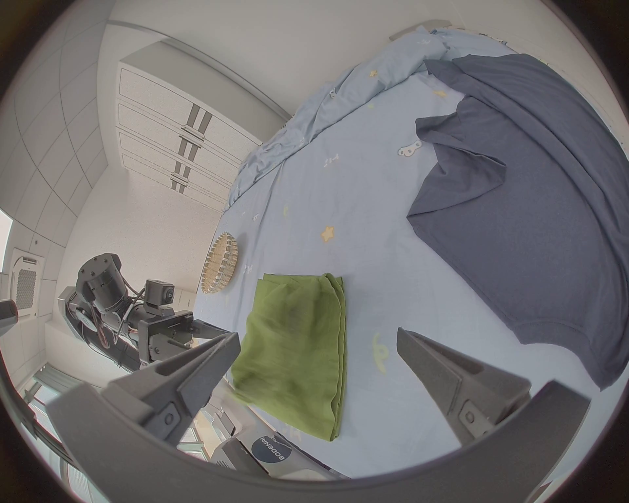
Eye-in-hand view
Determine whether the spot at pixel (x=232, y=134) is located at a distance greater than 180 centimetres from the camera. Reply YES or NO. NO
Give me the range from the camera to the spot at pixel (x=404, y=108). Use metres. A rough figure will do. 0.31 metres
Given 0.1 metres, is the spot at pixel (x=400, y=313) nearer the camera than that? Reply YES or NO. NO
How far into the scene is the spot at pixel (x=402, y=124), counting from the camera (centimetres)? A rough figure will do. 30 centimetres
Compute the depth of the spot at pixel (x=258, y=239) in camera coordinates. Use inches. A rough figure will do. 23 inches
